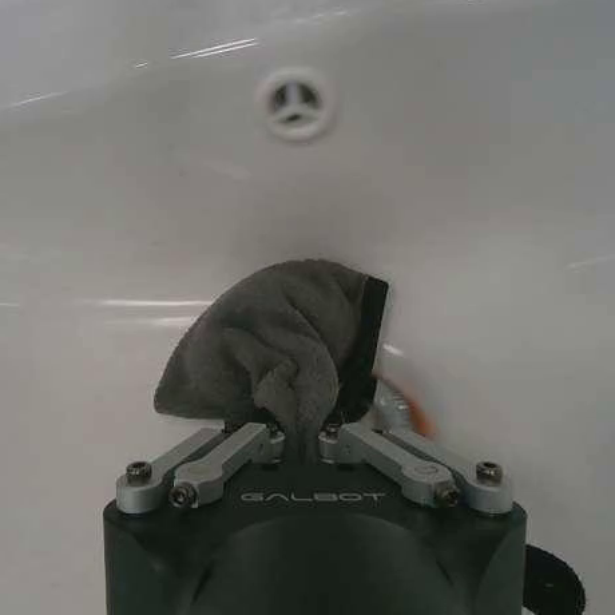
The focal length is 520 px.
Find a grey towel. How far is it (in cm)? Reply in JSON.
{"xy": [276, 341], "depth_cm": 20.0}
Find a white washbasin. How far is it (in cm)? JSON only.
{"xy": [50, 241], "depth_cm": 23.8}
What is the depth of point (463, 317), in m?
0.219
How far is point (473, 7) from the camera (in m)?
0.167
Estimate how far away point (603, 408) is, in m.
0.196
